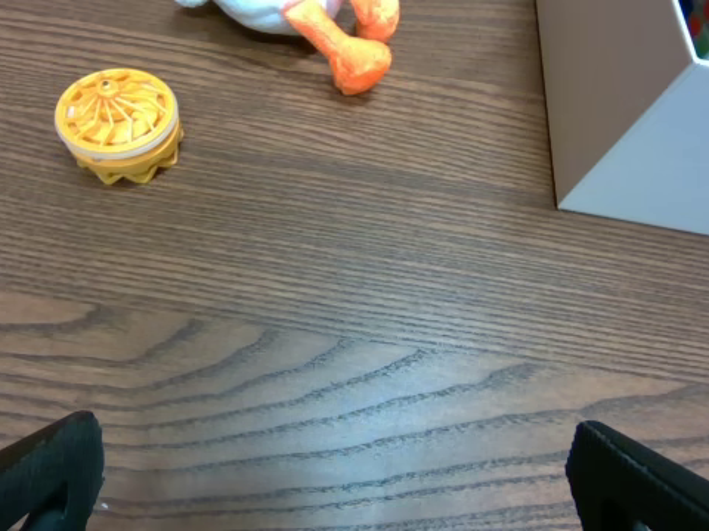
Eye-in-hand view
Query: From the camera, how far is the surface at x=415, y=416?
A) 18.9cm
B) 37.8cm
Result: A) 18.9cm
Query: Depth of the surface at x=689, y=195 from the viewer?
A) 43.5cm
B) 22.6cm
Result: B) 22.6cm
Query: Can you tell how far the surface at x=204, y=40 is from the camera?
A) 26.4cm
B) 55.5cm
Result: A) 26.4cm
